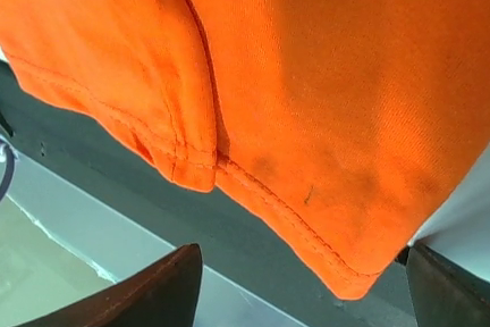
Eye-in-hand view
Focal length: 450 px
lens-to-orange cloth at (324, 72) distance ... 10 centimetres
